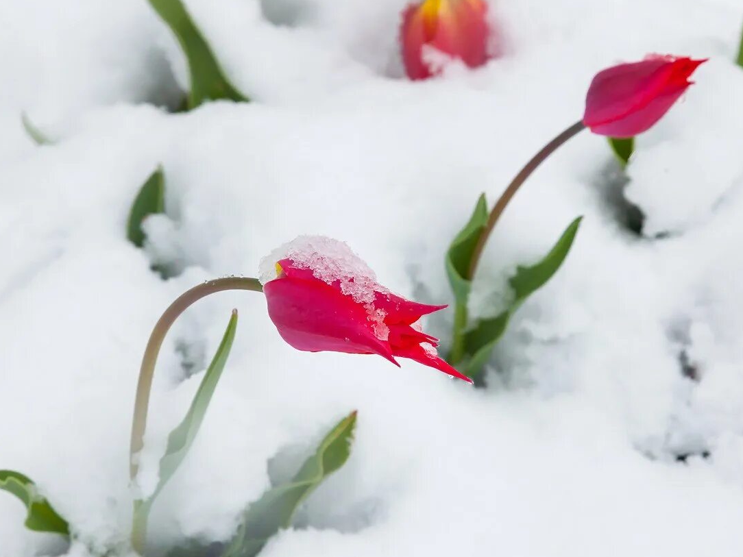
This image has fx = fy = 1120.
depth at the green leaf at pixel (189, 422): 13.0 inches
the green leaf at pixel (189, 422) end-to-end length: 2.7 inches
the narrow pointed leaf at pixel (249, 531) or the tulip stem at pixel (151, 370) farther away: the narrow pointed leaf
